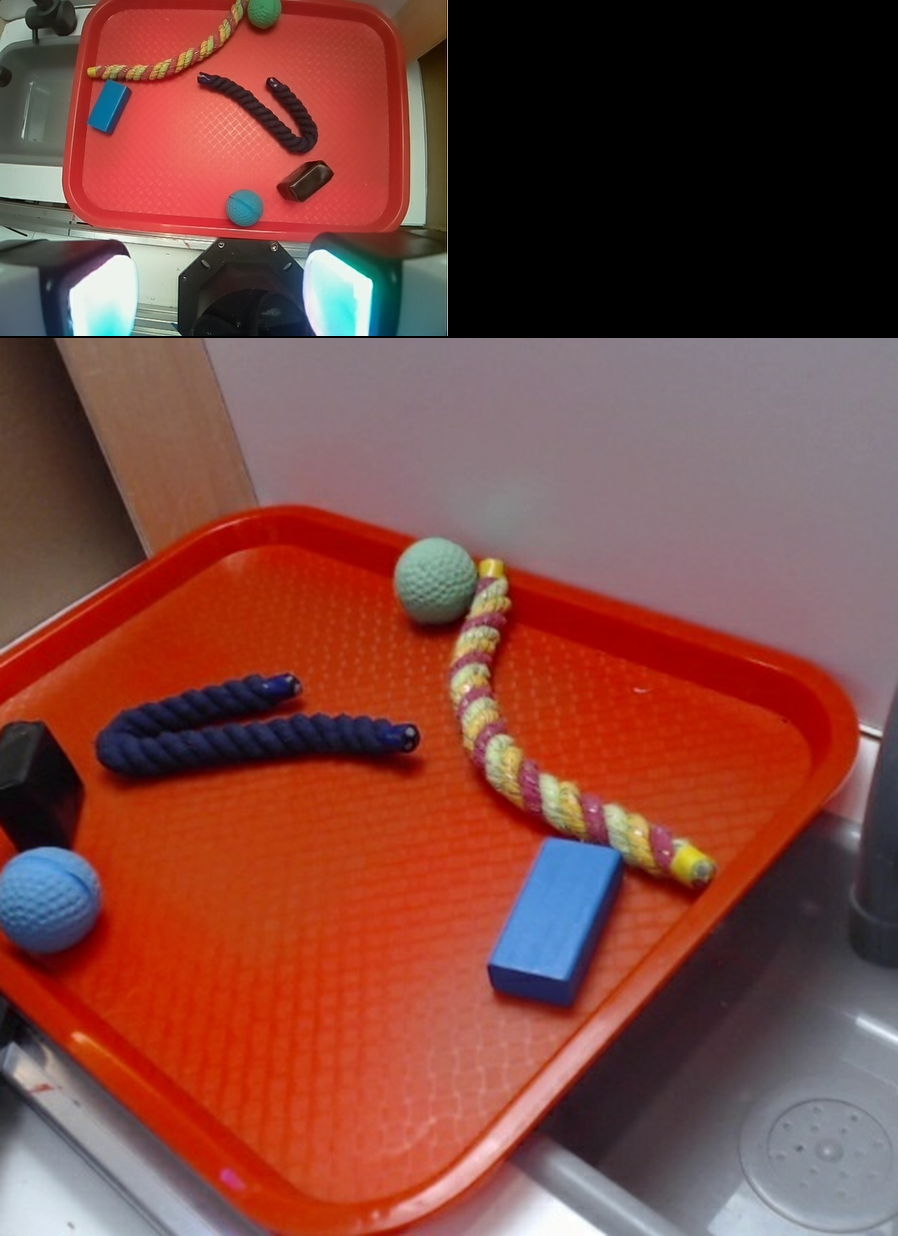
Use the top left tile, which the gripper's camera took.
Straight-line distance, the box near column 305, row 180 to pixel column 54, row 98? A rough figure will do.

35 centimeters

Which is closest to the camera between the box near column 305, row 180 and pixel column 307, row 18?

The box near column 305, row 180

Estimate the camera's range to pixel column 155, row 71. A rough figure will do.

29 centimeters

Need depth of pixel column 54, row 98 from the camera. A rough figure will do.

31 centimeters

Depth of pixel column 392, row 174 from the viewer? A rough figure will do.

27 centimeters

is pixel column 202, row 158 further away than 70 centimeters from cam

No

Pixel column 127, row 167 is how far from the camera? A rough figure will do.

29 centimeters

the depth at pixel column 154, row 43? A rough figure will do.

30 centimeters

